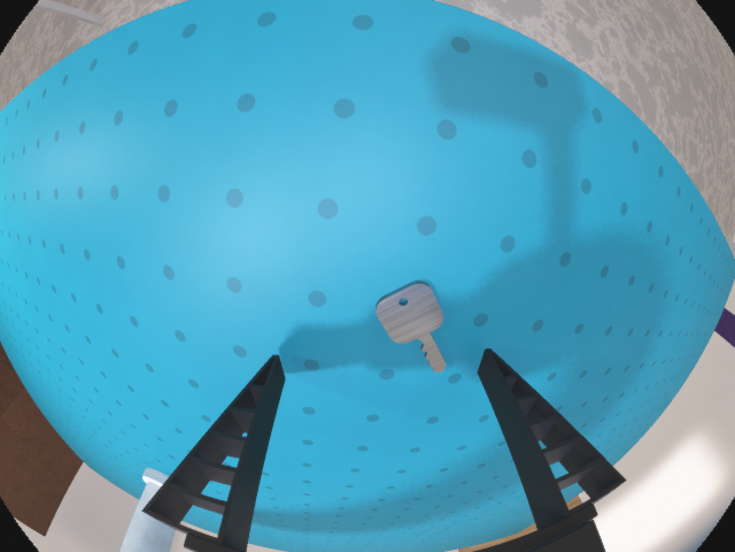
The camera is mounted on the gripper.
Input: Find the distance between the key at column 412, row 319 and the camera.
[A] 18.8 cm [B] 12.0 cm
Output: B
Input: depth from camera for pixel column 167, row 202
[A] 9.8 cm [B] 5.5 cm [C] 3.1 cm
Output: A
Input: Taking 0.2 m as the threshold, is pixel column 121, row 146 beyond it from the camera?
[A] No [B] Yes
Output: A
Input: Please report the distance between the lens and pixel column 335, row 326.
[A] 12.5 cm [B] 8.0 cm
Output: A
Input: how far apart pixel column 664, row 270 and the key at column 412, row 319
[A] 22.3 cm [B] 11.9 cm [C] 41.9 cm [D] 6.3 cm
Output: A
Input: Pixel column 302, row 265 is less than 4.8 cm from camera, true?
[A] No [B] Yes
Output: A
